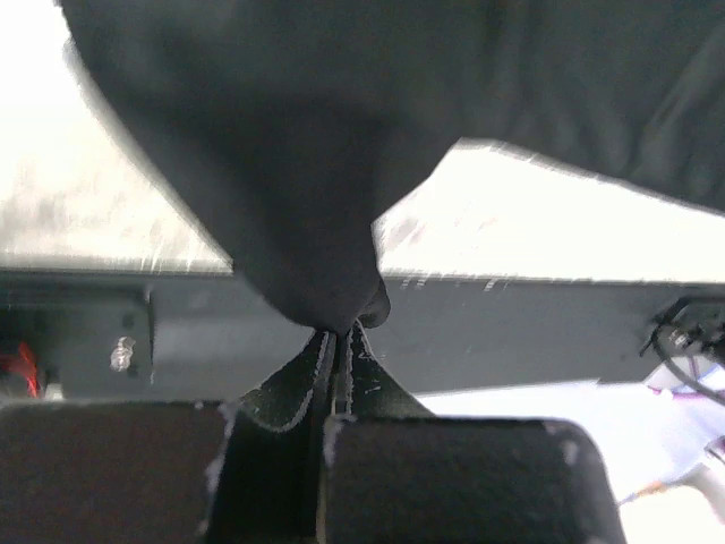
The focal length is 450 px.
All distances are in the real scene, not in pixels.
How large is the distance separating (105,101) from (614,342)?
16.35 inches

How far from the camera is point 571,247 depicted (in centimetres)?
30.2

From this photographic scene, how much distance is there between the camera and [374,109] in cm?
20.7

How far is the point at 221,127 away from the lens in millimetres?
196

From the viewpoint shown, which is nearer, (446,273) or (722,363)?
(446,273)

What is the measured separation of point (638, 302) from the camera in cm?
36.3

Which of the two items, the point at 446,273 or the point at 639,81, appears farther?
the point at 446,273

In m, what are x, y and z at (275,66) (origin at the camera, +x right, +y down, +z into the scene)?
(-0.036, -0.088, 0.186)

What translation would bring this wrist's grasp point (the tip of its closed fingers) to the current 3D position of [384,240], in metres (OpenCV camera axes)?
(0.020, -0.037, 0.108)

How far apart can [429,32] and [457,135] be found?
0.171ft

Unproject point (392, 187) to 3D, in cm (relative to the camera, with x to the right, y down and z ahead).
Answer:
(1.7, -4.6, 23.4)

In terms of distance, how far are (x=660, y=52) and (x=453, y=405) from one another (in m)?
0.290

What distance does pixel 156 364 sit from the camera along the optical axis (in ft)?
0.881

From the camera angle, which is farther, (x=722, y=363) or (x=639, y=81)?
(x=722, y=363)

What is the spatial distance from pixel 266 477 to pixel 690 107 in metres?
0.306

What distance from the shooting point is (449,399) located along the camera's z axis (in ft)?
1.244

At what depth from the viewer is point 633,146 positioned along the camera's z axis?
25.8 centimetres

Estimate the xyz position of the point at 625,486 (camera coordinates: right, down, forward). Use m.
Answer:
(0.419, 0.335, 0.693)

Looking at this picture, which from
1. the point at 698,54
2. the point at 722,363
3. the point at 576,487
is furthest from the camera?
the point at 722,363

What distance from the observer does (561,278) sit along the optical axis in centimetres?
32.0

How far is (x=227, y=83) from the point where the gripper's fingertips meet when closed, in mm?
117

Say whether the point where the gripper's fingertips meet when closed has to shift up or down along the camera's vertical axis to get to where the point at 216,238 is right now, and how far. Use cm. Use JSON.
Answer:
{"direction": "up", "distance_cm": 3.6}

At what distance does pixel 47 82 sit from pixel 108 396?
0.593ft

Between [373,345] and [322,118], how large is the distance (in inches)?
6.31

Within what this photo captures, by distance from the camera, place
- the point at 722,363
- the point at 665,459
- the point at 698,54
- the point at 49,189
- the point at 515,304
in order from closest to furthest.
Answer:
the point at 49,189 < the point at 698,54 < the point at 515,304 < the point at 722,363 < the point at 665,459

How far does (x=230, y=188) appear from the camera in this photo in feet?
0.690

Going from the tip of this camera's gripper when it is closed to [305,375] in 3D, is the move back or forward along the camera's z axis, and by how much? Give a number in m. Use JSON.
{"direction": "back", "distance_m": 0.055}
